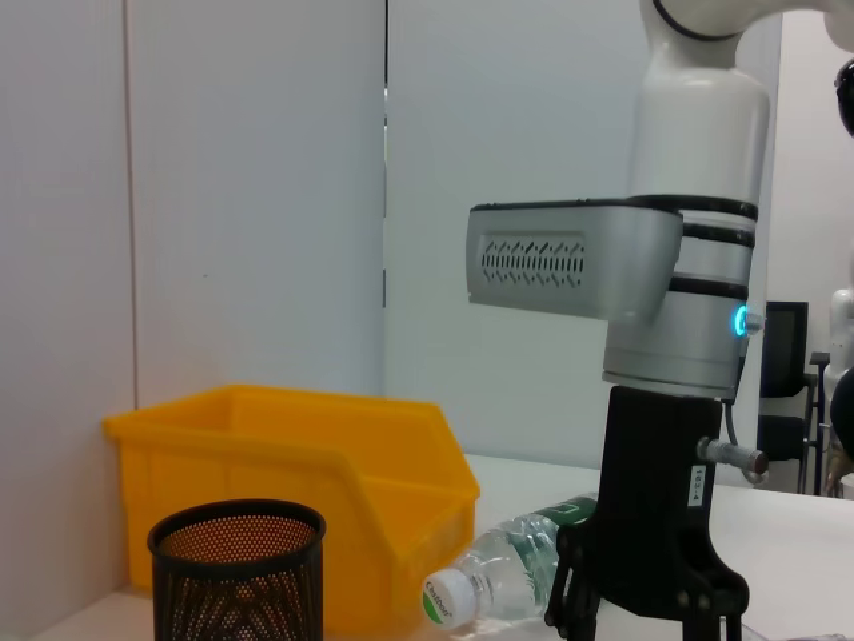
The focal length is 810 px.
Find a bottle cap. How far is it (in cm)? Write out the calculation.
Position in the image: (449, 600)
Endpoints: (423, 607), (474, 590)
Size in the image = √((474 - 423)² + (607 - 590)²) = 54 px
Actual size ≈ 3.2 cm
Depth = focal length · actual size / size in the image = 810 · 3.2 / 54 = 48.0 cm
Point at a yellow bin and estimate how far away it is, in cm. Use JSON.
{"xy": [378, 464], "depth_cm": 60.2}
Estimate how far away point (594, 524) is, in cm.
35.7
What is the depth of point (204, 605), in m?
0.351
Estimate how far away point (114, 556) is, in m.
0.551
